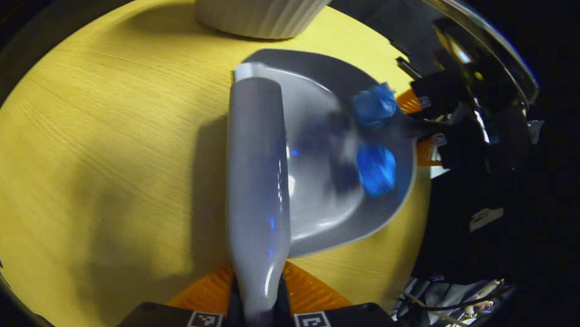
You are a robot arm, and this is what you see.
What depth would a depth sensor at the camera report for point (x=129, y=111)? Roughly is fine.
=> 16 cm
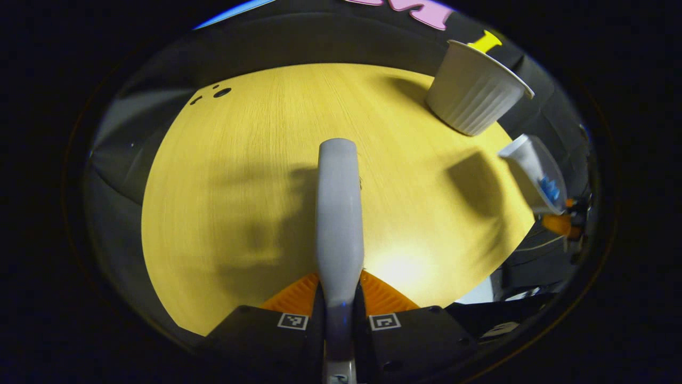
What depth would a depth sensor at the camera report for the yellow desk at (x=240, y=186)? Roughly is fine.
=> 18 cm
